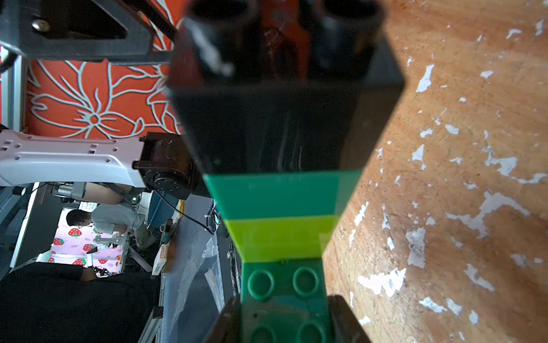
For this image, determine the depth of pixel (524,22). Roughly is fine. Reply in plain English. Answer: 126 mm or so.
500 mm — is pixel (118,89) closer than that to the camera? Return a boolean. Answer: False
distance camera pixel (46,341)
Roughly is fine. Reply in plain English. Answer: Looks like 961 mm.
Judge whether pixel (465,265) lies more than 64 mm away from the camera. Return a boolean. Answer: True
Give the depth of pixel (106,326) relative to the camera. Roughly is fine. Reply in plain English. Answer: Roughly 1060 mm.
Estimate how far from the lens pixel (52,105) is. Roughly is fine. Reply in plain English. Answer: About 591 mm.
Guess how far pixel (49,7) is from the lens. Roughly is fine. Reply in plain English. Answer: Approximately 148 mm.
